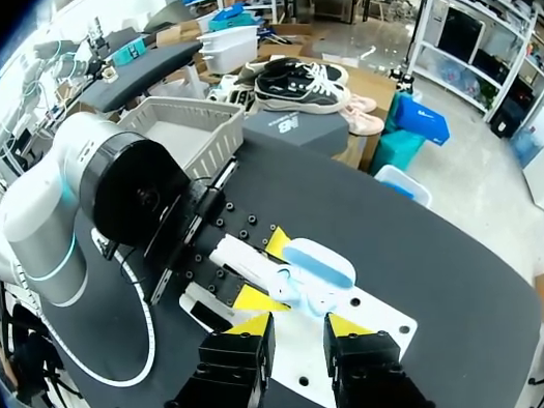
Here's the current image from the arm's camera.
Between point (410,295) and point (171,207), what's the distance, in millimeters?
308 mm
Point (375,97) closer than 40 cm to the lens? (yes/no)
no
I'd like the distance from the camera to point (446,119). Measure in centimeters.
158.8 cm
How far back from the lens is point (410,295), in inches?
9.4 in
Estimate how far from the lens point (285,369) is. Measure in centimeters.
20.9 cm
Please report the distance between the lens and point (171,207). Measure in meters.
0.157 m
